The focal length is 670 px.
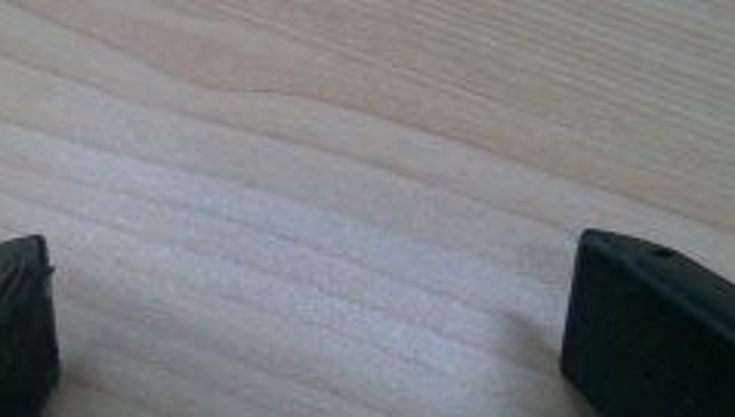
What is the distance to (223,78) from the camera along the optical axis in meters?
0.128

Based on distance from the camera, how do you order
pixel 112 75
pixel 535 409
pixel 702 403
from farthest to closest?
pixel 112 75 > pixel 535 409 > pixel 702 403

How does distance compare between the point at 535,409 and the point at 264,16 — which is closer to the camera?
the point at 535,409

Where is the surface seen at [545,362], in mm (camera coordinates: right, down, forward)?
(26, 23, 107)

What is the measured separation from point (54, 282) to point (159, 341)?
21 mm

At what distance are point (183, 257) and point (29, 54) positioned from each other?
5.7 cm

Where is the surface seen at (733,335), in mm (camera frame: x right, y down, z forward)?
(34, 12, 69)

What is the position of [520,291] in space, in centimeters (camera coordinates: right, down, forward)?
(2.4, 1.3, 11.3)

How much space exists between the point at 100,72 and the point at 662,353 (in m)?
0.104

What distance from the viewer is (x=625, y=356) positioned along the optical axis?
0.084 meters

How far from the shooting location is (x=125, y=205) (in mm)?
111

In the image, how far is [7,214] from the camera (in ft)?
0.348

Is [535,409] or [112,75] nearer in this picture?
[535,409]

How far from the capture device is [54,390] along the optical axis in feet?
0.307

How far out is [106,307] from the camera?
10.0 cm

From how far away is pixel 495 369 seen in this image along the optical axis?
0.105 meters

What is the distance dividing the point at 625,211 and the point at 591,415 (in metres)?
0.038

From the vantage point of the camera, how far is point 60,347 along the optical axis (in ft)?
0.318

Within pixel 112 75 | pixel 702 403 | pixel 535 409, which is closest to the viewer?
pixel 702 403

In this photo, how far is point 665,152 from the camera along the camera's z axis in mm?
133

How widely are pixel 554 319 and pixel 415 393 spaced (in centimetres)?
2.6

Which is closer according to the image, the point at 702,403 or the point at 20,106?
the point at 702,403
